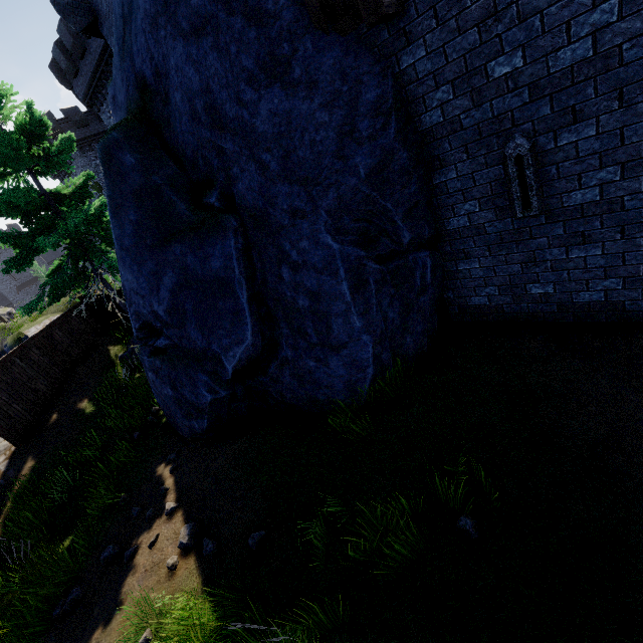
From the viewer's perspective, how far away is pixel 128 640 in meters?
3.95

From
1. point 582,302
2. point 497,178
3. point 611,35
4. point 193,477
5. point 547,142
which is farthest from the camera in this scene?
point 193,477

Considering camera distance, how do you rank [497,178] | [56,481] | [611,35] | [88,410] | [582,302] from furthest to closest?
[88,410], [56,481], [582,302], [497,178], [611,35]

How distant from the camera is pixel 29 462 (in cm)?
824

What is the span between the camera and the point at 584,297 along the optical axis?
4.65 m

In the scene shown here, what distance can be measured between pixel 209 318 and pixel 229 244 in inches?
54.2

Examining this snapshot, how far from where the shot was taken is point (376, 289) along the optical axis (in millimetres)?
5195

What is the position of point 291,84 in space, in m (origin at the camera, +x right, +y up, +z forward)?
(-0.42, 3.35, 4.55)

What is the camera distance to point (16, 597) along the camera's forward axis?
555cm

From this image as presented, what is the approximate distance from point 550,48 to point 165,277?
6235mm

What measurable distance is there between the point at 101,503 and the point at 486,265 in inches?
353

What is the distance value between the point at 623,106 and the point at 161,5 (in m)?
6.87

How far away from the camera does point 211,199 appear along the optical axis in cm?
562

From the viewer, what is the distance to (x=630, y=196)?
3676 millimetres

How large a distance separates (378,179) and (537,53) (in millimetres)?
2062

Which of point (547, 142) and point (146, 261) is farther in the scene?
point (146, 261)

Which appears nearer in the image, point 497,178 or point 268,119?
point 497,178

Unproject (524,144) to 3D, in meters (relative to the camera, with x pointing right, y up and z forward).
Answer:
(2.44, 2.13, 3.86)

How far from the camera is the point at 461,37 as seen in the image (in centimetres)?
360

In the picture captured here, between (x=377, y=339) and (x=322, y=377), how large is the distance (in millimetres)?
1220

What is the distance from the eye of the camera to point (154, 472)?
22.9 feet

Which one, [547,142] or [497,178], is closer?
[547,142]

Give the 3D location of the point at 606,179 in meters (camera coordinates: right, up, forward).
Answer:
(3.27, 1.63, 3.70)
